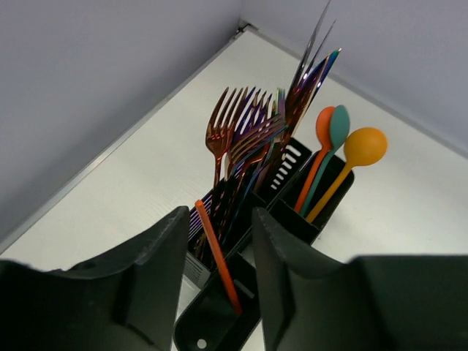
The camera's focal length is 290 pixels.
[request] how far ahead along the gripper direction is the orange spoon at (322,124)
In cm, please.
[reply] Around 14.7 centimetres to go.
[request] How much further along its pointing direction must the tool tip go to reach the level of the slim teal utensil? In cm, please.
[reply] Something like 15.3 centimetres.
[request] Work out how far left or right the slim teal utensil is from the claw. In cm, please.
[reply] About 11.6 centimetres right.
